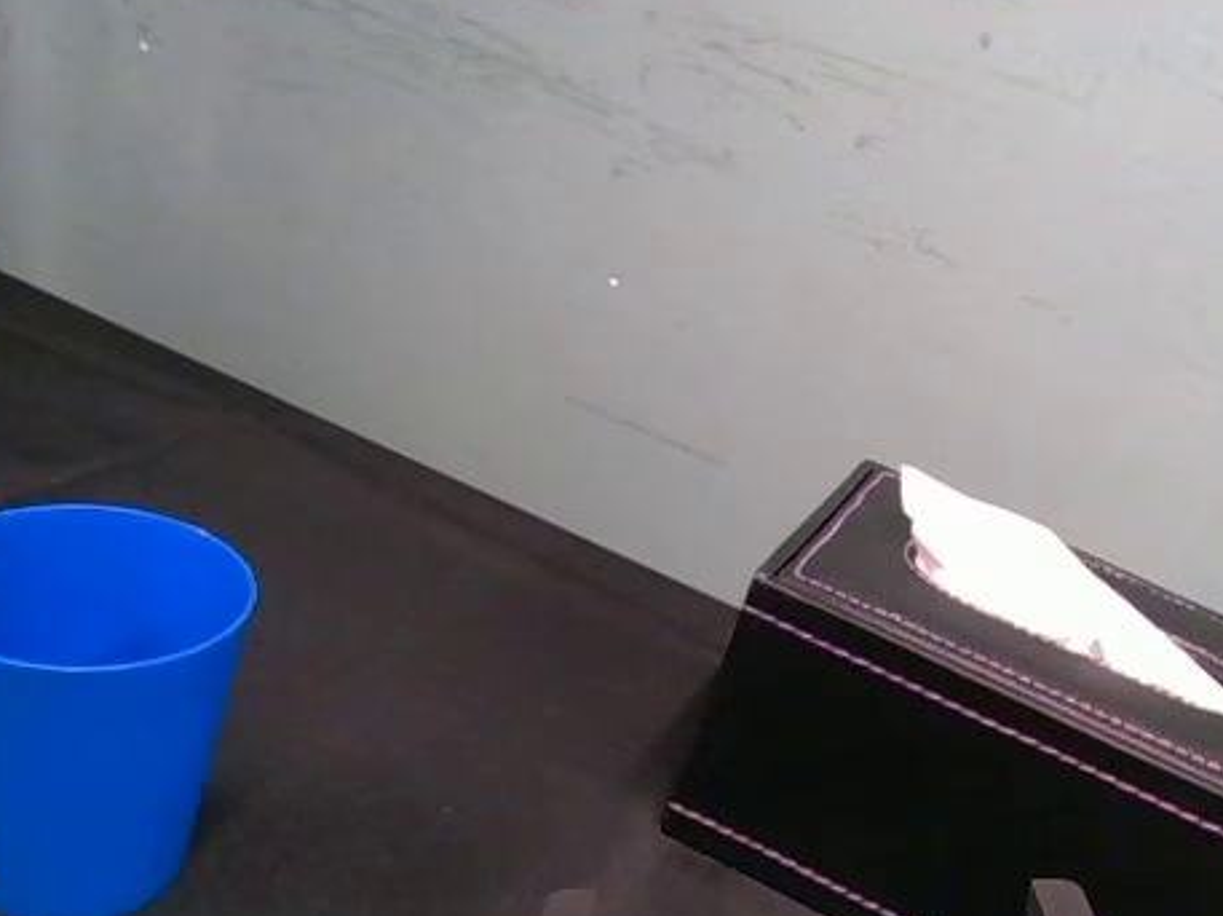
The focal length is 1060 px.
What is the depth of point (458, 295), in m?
0.736
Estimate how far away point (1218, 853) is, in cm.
26.5
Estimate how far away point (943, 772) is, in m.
0.284
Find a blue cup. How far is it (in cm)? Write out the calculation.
Location: (73, 633)
Opposite edges: (54, 505), (157, 896)
Apparent size = √((157 - 54)² + (896 - 505)²) = 404 px
Actual size ≈ 9.4 cm
Depth = focal length × actual size / apparent size = 1060 × 9.4 / 404 = 24.7 cm
